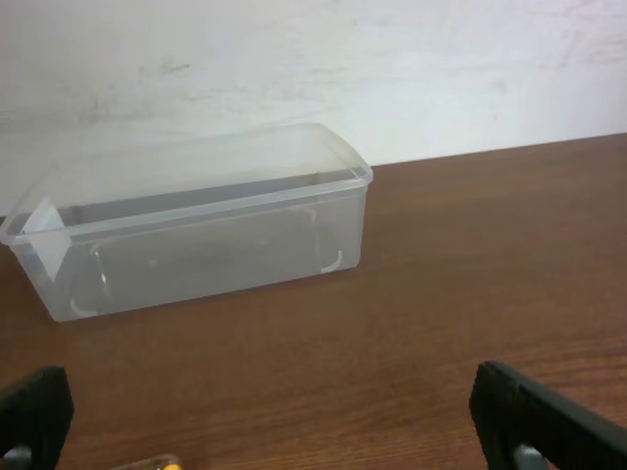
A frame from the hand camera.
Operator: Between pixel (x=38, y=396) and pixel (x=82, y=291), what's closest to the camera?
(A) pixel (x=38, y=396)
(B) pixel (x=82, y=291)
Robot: (A) pixel (x=38, y=396)
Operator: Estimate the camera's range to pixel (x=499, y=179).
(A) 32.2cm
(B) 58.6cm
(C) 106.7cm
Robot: (B) 58.6cm
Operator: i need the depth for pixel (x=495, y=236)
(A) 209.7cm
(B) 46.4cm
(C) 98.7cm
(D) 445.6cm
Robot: (B) 46.4cm
